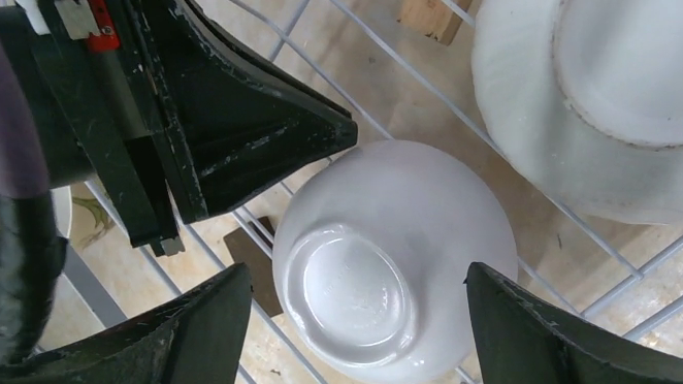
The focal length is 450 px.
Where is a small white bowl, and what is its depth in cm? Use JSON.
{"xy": [392, 268], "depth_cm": 16.3}
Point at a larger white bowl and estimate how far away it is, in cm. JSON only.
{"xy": [655, 72], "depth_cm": 10.4}
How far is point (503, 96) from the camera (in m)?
0.15
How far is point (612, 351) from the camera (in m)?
0.08
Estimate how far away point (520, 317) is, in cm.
9.9
